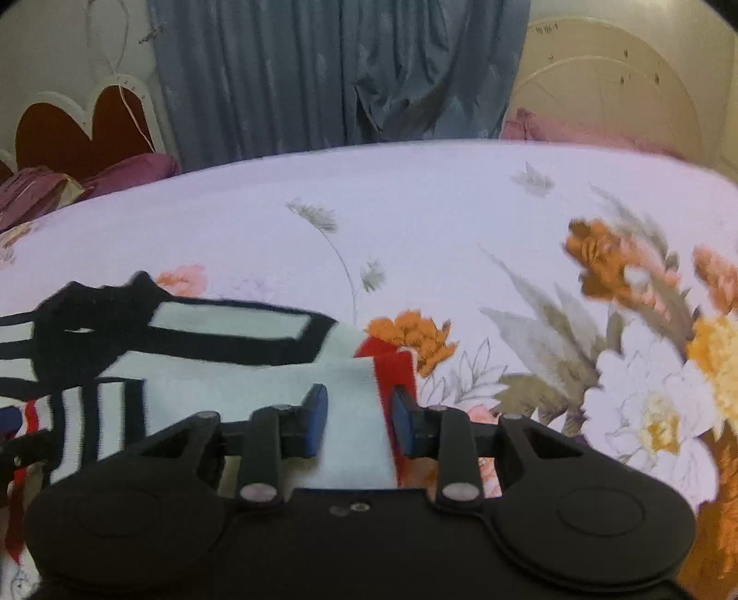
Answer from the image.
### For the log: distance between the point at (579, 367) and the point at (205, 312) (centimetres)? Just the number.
23.4

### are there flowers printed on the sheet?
yes

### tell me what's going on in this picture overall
a black gripper is over a bed with a printed sheet, with a striped black and white piece of fabric with red trim lying on the left. behind it there's a curtain hanging, with headboards and some pinkish bedding on either side.

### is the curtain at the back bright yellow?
blue-grey

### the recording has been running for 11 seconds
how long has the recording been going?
it's been going for 11 seconds.

